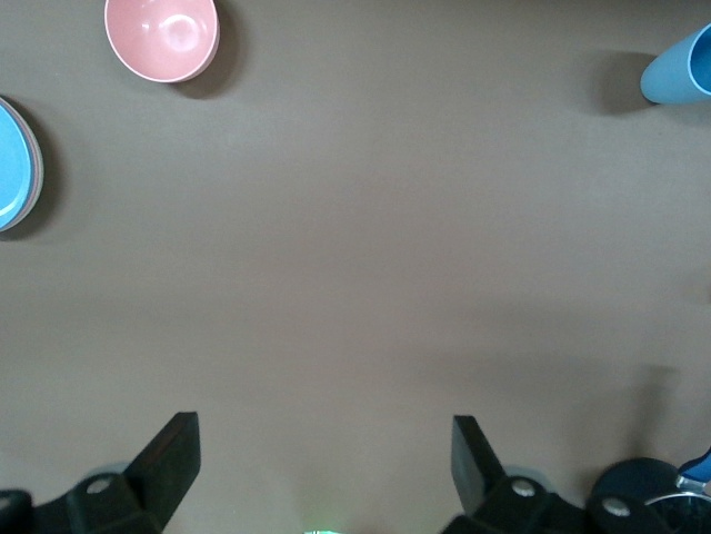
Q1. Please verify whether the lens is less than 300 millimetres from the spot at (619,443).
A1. No.

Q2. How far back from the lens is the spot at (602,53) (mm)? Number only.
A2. 544

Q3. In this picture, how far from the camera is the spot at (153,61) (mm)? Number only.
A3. 545

